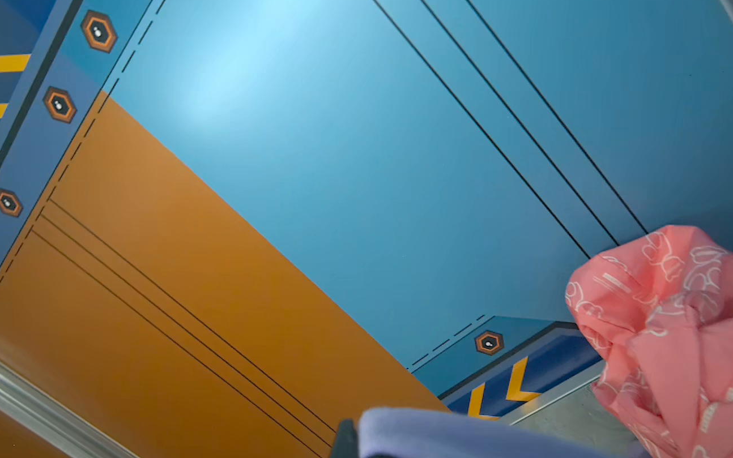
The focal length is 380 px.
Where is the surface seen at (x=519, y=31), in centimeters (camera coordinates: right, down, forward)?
(17.3, -21.0, 43.0)

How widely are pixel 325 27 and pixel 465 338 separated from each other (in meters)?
0.465

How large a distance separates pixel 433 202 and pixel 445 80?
0.487ft

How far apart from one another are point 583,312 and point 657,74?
0.272 metres

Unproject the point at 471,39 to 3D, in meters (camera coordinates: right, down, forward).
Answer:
(0.120, -0.205, 0.438)

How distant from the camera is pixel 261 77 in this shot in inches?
18.77

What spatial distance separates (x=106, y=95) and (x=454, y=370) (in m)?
0.640

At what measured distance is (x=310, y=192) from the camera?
533mm

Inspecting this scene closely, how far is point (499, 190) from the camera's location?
50.6cm

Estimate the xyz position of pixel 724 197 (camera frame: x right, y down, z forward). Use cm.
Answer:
(44.7, -3.7, 48.0)

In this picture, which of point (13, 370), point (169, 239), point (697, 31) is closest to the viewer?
point (697, 31)

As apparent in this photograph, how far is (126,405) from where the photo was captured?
0.751 m

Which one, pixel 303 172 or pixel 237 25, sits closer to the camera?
pixel 237 25

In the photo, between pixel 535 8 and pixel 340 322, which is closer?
pixel 535 8

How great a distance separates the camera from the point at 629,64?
0.433 m

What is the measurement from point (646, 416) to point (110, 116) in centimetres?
69.7

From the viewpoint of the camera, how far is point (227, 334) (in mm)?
653

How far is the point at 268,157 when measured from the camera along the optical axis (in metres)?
0.519

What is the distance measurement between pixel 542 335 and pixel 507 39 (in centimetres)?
40.4

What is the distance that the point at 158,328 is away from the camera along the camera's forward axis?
0.663m

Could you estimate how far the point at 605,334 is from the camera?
1.552 feet

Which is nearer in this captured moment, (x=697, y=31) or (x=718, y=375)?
(x=718, y=375)

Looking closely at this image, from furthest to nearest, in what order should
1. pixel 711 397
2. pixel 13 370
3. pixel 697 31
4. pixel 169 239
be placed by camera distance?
pixel 13 370
pixel 169 239
pixel 697 31
pixel 711 397
